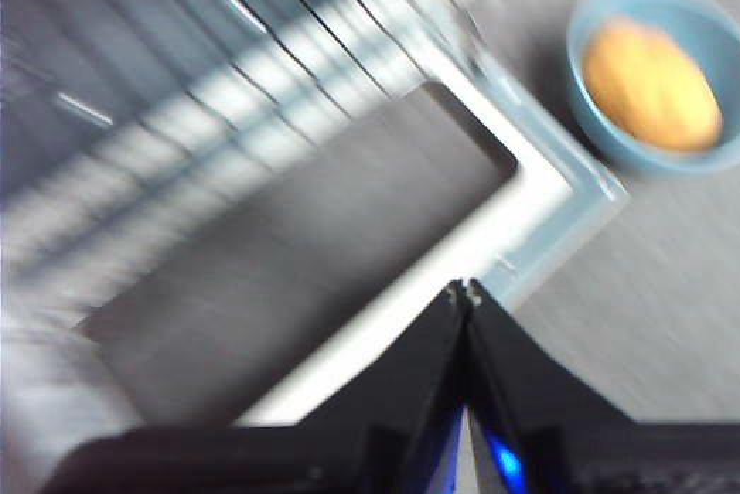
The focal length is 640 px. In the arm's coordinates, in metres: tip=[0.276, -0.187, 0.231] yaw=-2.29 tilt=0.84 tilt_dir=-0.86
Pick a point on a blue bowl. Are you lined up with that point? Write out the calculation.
Blue bowl: at (665, 3)
Going straight down, the gripper lands at: (395, 432)
Error right in the picture ≈ 0.158 m
Error up in the picture ≈ 0.251 m
Picture right, in the arm's axes = (cos(yaw), sin(yaw)) = (cos(-2.29), sin(-2.29)) = (-0.659, -0.752)
Picture up, in the arm's axes = (-sin(yaw), cos(yaw)) = (0.752, -0.659)
Move = error right × picture right + error up × picture up = 0.158 × (-0.659, -0.752) + 0.251 × (0.752, -0.659) = (0.085, -0.284) m
New position = tip + move = (0.276, -0.187) + (0.085, -0.284) = (0.361, -0.471) m
Length of the move = √(0.085² + (-0.284)²) = 0.296 m
Lined up (within 0.02 m)? 0.296 ≥ 0.02, so no
